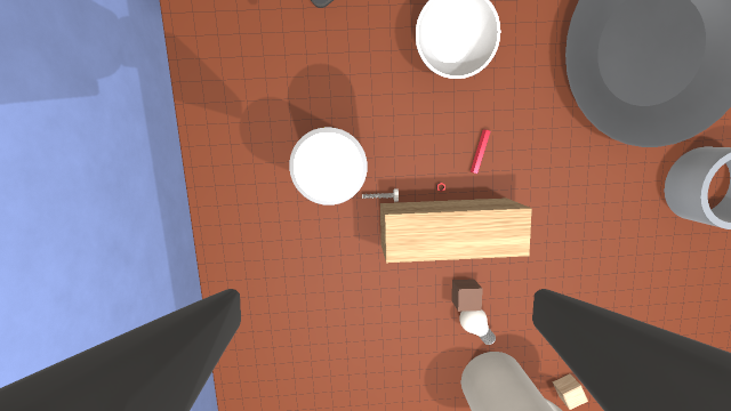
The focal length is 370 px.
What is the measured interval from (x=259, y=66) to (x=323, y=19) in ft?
0.284

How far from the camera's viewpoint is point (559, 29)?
412mm

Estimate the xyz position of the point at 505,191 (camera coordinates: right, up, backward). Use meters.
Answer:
(0.169, 0.017, -0.444)

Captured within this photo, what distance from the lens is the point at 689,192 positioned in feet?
1.376

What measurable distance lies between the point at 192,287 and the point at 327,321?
467 mm

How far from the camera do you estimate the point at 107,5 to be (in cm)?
56.3

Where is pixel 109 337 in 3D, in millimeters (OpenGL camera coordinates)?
(-366, -188, -524)

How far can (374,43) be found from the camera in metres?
0.406

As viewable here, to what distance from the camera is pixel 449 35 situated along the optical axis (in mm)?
404

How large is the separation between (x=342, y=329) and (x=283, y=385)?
10.9 centimetres

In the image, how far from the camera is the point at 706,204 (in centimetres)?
40.8

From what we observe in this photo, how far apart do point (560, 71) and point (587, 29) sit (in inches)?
1.89

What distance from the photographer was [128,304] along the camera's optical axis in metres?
0.572

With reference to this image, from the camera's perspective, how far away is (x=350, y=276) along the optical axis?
456 mm

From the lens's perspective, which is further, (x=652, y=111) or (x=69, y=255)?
(x=69, y=255)

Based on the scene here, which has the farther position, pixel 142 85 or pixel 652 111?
pixel 142 85

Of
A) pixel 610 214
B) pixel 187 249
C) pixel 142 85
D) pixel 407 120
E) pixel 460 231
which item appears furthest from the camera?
pixel 187 249
